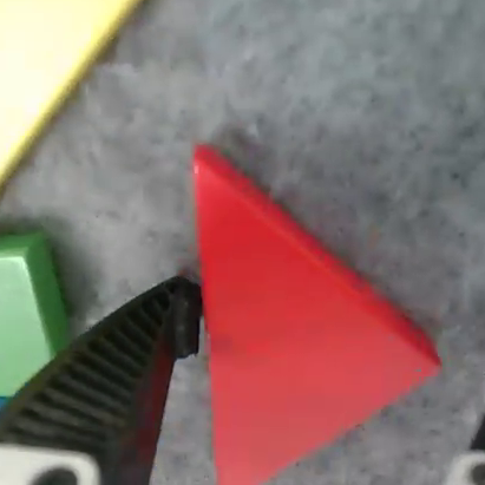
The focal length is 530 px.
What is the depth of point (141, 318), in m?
0.101
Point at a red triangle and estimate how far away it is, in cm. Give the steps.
Location: (312, 352)
Opposite edges: (204, 317), (388, 303)
Size in the image = √((388 − 204)² + (317 − 303)²) = 185 px
Physical size ≈ 3.7 cm
Depth = focal length × physical size / size in the image = 530 × 3.7 / 185 = 10.6 cm
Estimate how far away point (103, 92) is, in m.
0.092
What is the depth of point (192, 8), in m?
0.085
